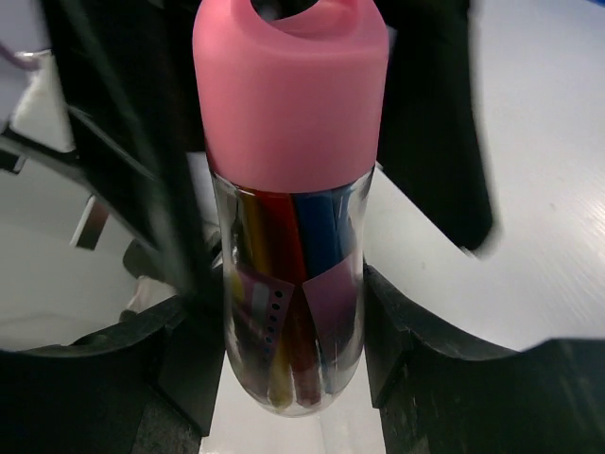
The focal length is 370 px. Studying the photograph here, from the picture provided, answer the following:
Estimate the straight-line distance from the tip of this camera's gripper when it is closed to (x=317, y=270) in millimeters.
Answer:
47

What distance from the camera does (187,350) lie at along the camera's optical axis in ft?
0.307

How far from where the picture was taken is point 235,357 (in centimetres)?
12.7

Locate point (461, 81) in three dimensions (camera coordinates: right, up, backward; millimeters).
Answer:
(50, 47, -121)

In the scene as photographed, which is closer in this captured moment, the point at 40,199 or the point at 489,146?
the point at 489,146

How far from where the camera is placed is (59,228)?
2045mm

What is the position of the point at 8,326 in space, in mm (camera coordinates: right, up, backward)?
(-1457, -493, -1766)

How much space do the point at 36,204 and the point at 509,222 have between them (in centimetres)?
236.0

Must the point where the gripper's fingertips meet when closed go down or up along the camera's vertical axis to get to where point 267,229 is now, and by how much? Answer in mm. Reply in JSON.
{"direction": "up", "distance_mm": 18}

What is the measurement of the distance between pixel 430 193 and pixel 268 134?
0.074 metres

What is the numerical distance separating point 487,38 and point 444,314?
15.76 inches

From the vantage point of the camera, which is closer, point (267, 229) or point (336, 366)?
point (267, 229)

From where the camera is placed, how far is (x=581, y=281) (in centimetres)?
32.5

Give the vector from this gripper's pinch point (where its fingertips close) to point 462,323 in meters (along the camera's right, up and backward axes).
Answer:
(0.171, -0.088, -0.253)

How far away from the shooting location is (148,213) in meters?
0.100

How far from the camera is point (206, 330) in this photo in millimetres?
110

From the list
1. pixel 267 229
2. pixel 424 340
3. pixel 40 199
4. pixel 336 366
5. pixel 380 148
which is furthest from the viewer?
pixel 40 199

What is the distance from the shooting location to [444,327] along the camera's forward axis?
0.277 feet

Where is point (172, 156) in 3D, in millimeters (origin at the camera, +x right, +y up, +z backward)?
(-31, 15, -83)

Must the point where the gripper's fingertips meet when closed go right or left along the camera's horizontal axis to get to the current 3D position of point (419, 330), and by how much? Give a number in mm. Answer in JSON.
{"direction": "right", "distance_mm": 30}

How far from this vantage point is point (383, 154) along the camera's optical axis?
0.153 meters

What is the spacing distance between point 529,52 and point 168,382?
0.548m

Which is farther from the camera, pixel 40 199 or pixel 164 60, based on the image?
pixel 40 199

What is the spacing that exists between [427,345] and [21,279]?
2.385 m

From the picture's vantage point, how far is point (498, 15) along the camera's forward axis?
0.528m

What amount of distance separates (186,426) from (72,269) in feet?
7.662

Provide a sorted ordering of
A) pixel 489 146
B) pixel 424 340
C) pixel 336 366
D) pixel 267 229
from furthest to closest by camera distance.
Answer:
pixel 489 146
pixel 336 366
pixel 267 229
pixel 424 340
